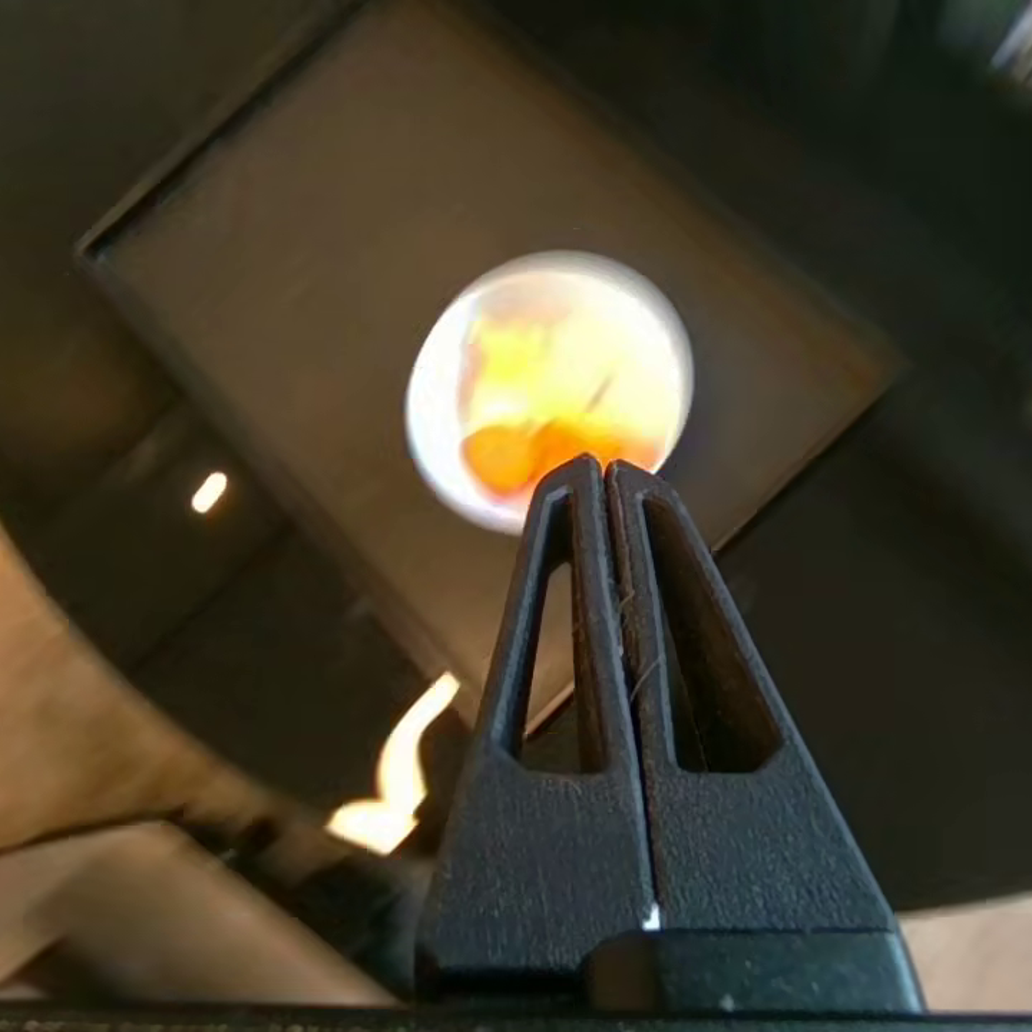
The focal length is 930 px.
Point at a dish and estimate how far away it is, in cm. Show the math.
Location: (549, 351)
Endpoints: (409, 445), (680, 321)
Apparent span = sqrt((680 - 409)^2 + (445 - 321)^2) = 298 px
Actual span: about 12.9 cm
Distance from the camera = focal length * actual span / apparent span = 930 * 12.9 / 298 = 40.3 cm
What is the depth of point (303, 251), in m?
0.477
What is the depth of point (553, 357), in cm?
42.1
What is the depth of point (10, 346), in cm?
51.0
